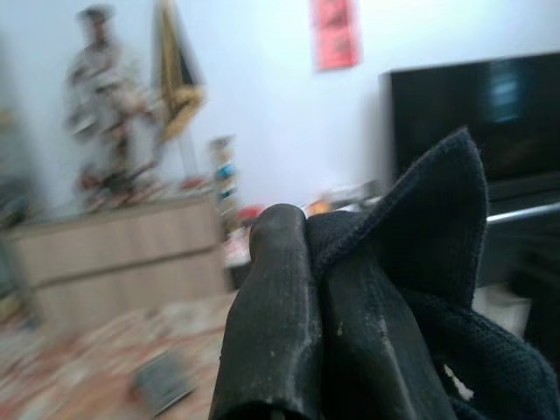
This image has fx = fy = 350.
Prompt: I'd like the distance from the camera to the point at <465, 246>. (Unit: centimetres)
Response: Roughly 7.2 centimetres

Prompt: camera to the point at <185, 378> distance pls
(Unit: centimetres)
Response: Roughly 49.5 centimetres

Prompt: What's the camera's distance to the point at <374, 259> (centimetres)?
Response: Roughly 6.9 centimetres

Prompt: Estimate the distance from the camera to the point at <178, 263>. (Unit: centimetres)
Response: Roughly 100.9 centimetres

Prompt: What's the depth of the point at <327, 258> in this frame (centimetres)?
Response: Roughly 6.8 centimetres

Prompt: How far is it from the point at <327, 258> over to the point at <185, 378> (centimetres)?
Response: Roughly 50.6 centimetres

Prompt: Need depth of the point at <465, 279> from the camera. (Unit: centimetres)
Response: Roughly 7.3 centimetres

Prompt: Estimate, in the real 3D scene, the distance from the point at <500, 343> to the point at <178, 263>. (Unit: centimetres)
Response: Roughly 101.0 centimetres

